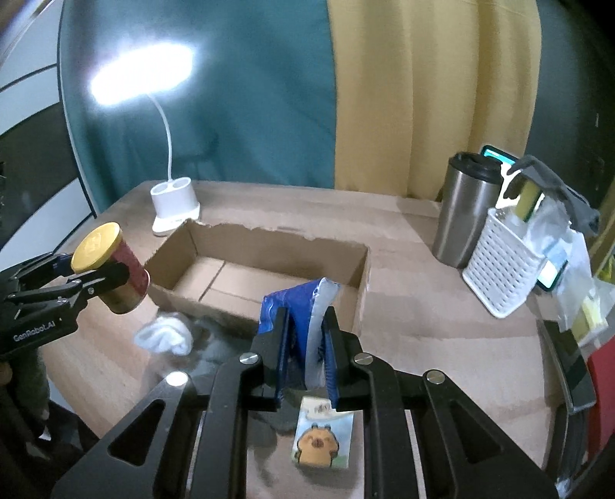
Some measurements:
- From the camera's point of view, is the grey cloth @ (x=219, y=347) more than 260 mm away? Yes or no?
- No
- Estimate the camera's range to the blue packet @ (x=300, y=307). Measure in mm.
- 101 mm
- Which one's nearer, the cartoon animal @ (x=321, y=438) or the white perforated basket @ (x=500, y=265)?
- The cartoon animal
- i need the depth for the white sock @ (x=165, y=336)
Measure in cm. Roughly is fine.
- 17 cm
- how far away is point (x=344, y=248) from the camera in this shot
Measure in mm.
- 269 mm
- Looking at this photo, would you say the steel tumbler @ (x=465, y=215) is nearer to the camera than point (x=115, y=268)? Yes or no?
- No
